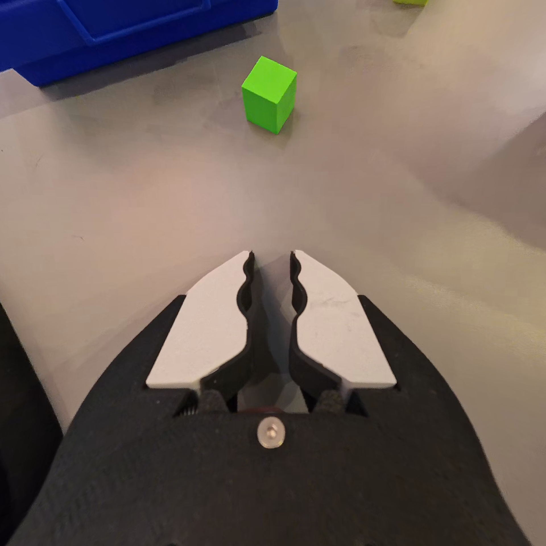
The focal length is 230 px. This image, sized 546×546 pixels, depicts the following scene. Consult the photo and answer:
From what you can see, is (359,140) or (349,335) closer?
(349,335)

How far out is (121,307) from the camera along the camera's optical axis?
0.463 ft

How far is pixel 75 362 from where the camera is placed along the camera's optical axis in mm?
136

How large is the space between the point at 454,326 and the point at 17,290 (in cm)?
27.0

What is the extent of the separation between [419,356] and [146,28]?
0.743 feet

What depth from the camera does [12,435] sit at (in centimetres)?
11.5

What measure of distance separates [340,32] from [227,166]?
0.138 meters

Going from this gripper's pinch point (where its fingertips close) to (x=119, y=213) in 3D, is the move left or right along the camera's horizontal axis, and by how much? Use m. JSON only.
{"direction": "left", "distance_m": 0.101}

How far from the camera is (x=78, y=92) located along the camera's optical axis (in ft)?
0.541

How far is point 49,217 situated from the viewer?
150 mm

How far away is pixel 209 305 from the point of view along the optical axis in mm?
88

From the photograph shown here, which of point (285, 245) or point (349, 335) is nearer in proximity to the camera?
point (349, 335)

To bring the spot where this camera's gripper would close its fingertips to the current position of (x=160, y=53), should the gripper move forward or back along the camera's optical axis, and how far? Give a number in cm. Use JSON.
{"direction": "forward", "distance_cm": 2.8}

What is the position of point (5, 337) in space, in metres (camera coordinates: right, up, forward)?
(-0.154, -0.037, 0.132)

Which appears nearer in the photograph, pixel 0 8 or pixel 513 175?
pixel 0 8

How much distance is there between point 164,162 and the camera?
157 mm

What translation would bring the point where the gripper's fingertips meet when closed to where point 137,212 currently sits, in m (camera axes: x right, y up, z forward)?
(-0.089, 0.029, 0.008)

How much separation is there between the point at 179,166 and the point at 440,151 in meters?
0.180

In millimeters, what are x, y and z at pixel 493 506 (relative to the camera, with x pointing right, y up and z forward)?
(41, -43, 43)

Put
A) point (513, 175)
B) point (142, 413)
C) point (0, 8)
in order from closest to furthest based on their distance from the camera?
point (142, 413) < point (0, 8) < point (513, 175)

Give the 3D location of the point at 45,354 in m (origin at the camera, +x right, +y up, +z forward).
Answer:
(-0.136, -0.048, 0.136)

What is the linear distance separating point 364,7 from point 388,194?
0.507 ft

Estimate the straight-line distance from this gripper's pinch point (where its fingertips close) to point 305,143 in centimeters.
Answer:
8.5

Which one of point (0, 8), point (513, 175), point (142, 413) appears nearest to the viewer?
point (142, 413)

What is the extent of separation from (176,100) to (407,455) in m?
0.221

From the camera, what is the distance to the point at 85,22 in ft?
0.427

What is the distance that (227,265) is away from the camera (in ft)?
0.368
